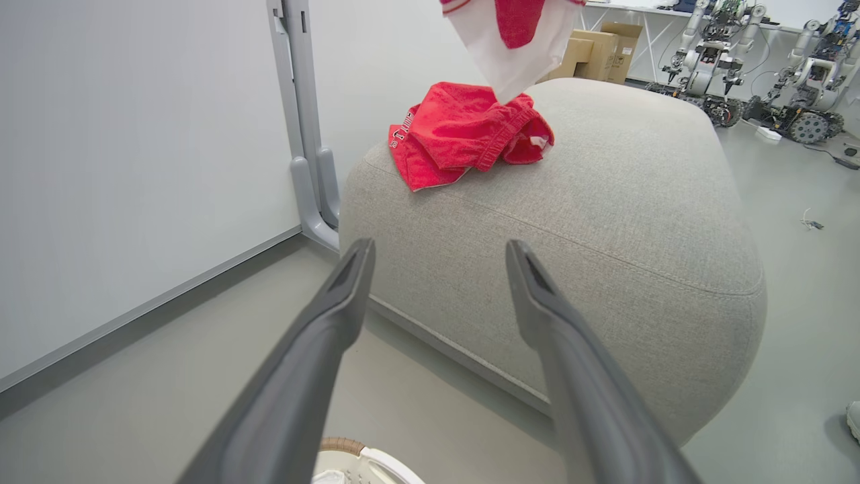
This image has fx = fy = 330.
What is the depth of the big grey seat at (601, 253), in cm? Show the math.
Physical size ≈ 52.3 cm
Edges: (343, 190), (766, 293)
Size in pixels = √((766 − 343)² + (293 − 190)²) = 435 px
Distance = focal length × physical size ÷ size in pixels = 330 × 52.3 ÷ 435 = 39.7 cm
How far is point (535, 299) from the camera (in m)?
0.08
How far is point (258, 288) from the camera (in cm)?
68.1
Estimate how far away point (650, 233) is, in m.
0.34
